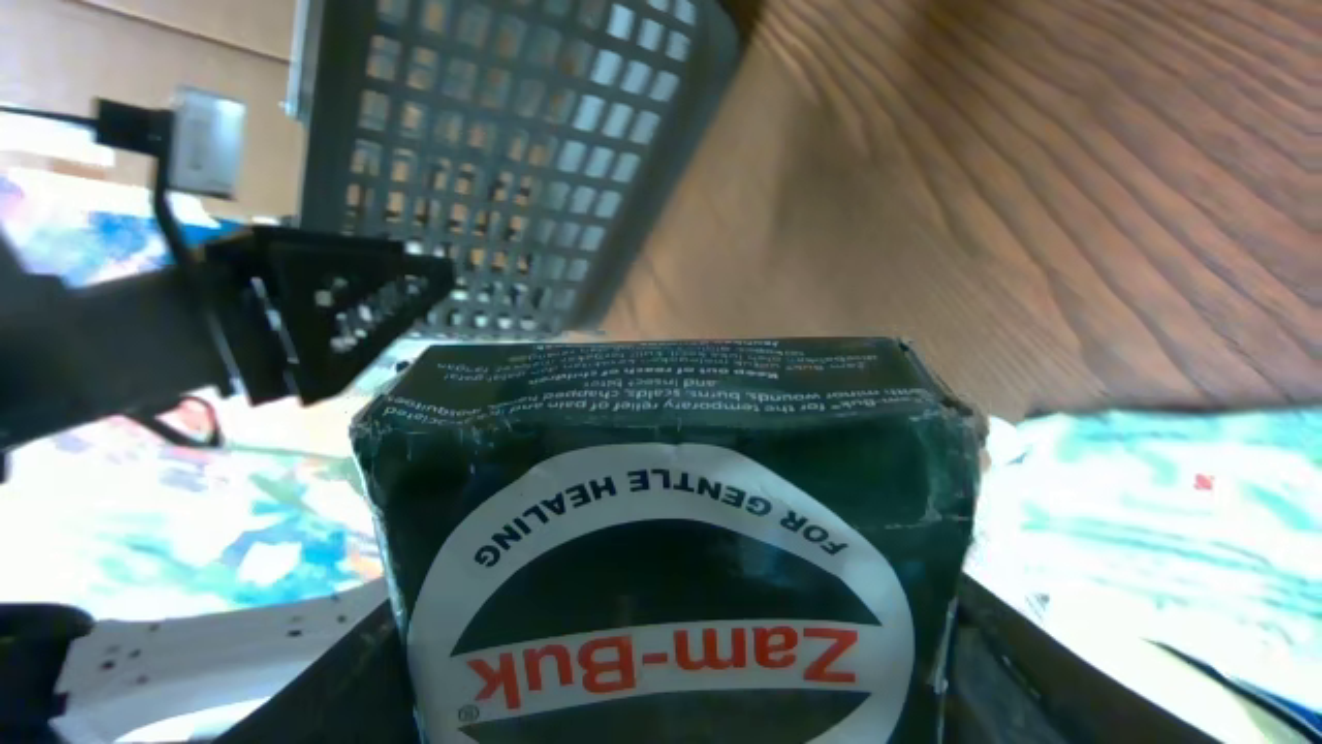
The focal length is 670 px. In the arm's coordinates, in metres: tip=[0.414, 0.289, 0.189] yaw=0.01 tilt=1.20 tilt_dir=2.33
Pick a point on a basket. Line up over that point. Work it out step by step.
Basket: pixel (507, 116)
Going straight down, the gripper lands at: (1196, 609)
Error right in the picture: about -0.287 m
Error up in the picture: about 0.308 m
Picture right, in the arm's axes = (cos(yaw), sin(yaw)) = (cos(0.01), sin(0.01)) = (1.000, 0.010)
Picture up, in the arm's axes = (-sin(yaw), cos(yaw)) = (-0.010, 1.000)
Move = error right * picture right + error up * picture up = -0.287 * (1.000, 0.010) + 0.308 * (-0.010, 1.000) = (-0.290, 0.305) m
New position = tip + move = (0.414, 0.289) + (-0.290, 0.305) = (0.124, 0.594) m
Distance to move = sqrt((-0.290)^2 + 0.305^2) = 0.421 m
Lined up to begin with (within 0.02 m)? 0.421 >= 0.02, so no
